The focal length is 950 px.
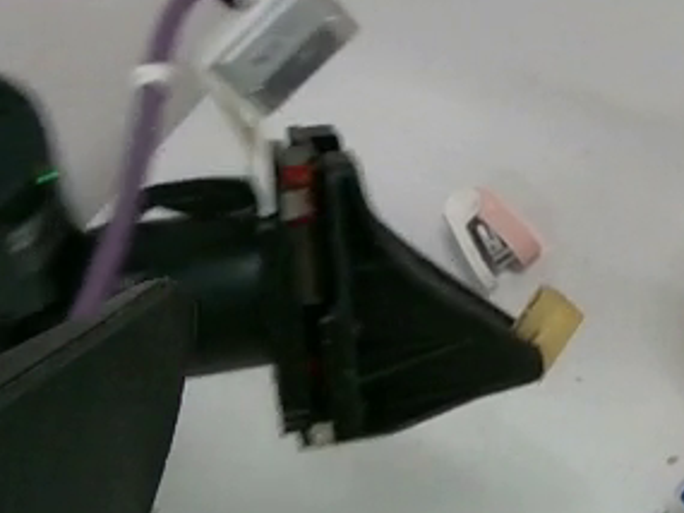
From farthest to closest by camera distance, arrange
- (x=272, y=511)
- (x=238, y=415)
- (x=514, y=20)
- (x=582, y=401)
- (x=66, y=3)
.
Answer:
(x=66, y=3)
(x=514, y=20)
(x=238, y=415)
(x=272, y=511)
(x=582, y=401)

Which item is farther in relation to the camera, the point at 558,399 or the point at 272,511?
the point at 272,511

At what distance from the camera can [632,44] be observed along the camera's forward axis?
606mm

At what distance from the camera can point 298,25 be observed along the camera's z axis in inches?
11.30

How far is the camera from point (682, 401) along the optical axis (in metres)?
0.47

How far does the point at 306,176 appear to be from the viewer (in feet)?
1.01

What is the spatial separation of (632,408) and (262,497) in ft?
0.74

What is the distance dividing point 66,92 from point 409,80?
29.2 cm

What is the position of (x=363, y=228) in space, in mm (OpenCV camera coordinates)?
(8, -9, 318)

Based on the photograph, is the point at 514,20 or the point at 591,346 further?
the point at 514,20

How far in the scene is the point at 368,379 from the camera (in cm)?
33.4

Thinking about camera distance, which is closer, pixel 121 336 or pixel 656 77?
pixel 121 336

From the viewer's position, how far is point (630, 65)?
1.966 ft

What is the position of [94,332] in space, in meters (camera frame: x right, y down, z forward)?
(-0.030, 0.009, 0.124)

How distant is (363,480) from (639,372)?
16.6 cm

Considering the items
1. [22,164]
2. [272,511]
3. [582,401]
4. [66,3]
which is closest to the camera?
[22,164]

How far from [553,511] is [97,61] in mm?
539

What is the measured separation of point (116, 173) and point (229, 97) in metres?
0.59

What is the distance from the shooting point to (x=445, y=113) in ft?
2.18

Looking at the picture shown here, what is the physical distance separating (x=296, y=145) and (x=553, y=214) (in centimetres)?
27.9

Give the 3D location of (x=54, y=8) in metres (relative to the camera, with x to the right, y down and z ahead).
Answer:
(-0.225, -0.197, 0.776)

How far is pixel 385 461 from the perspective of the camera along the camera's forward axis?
1.792 feet

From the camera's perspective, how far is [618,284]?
52.1cm
